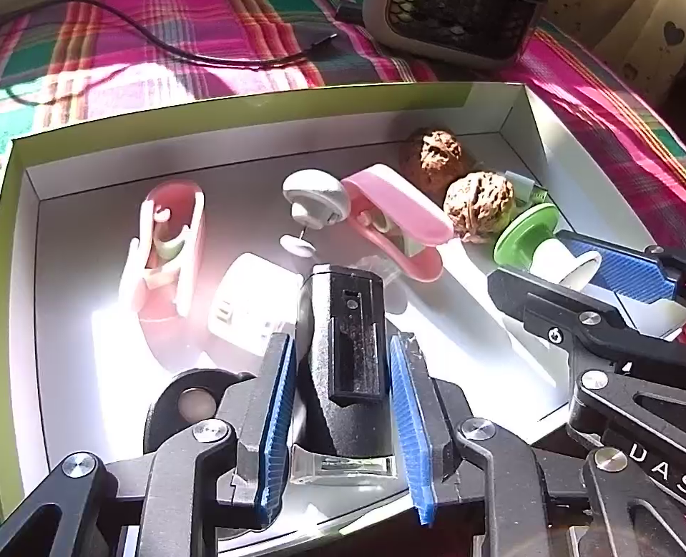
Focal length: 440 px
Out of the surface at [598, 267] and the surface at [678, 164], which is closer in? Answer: The closer one is the surface at [598, 267].
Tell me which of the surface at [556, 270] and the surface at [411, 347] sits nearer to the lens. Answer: The surface at [411, 347] is nearer the lens.
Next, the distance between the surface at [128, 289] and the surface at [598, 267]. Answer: I'd say 164mm.
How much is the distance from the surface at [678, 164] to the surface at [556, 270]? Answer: I get 254mm.
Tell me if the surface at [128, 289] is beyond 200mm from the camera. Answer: no
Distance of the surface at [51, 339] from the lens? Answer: 123mm.
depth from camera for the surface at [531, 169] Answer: Roughly 214mm from the viewpoint.
